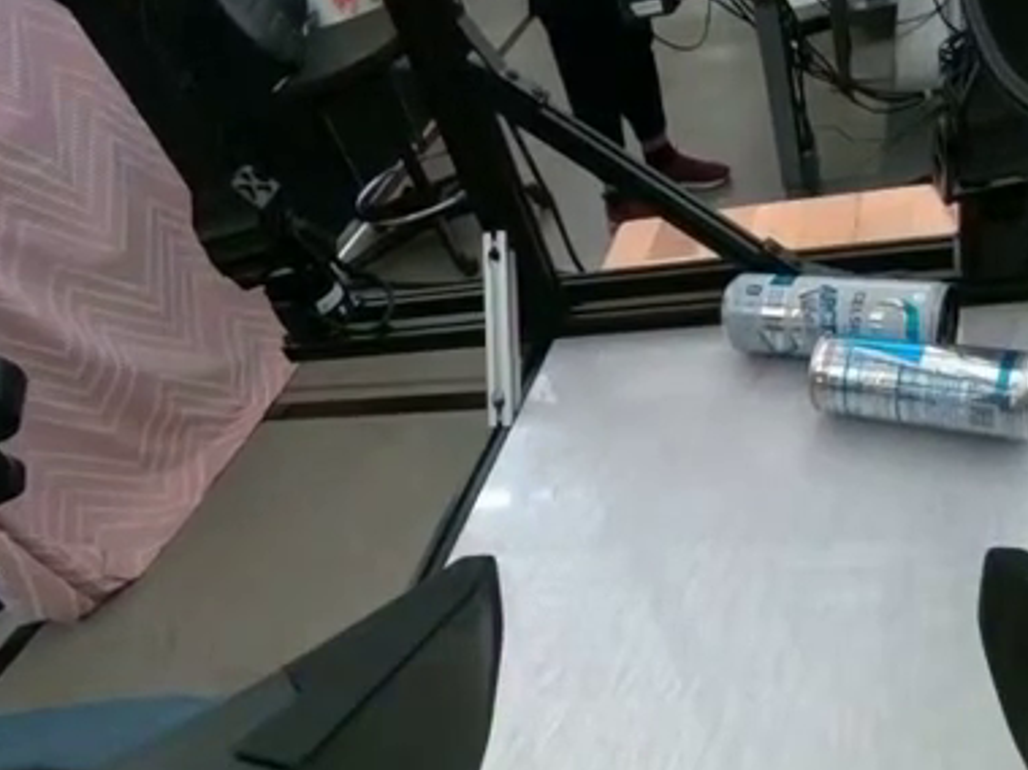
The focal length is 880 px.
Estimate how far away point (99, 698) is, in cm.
171.1
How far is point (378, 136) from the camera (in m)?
2.698
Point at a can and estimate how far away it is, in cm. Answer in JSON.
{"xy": [958, 389], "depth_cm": 51.4}
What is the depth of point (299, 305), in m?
0.808
